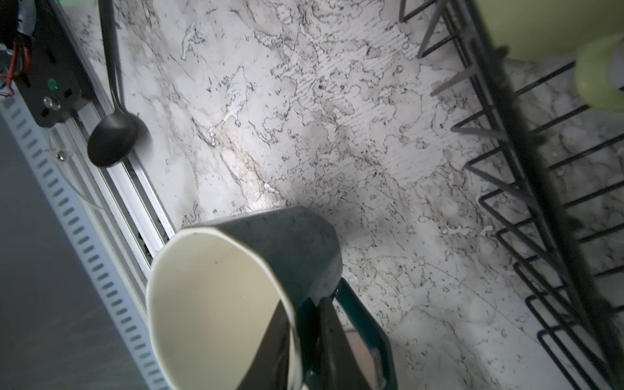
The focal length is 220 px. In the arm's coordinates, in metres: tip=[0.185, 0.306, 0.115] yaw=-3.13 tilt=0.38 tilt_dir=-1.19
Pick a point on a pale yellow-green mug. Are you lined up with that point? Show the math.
Pale yellow-green mug: pixel (553, 22)
Going straight down, the gripper lands at: (305, 313)
Error right in the image: about 0.114 m
Error up in the image: about 0.125 m
Image right, in the arm's axes = (cos(yaw), sin(yaw)) = (cos(-3.13), sin(-3.13)) = (-1.000, -0.012)
Image up, in the arm's axes = (-sin(yaw), cos(yaw)) = (0.012, -1.000)
Move = error right * image right + error up * image up = 0.114 * (-1.000, -0.012) + 0.125 * (0.012, -1.000) = (-0.113, -0.126) m
Goal = tip + move = (0.185, 0.306) + (-0.113, -0.126) = (0.072, 0.180) m
Distance to move = sqrt((-0.113)^2 + (-0.126)^2) = 0.169 m
Lined up (within 0.02 m)? 0.169 >= 0.02, so no
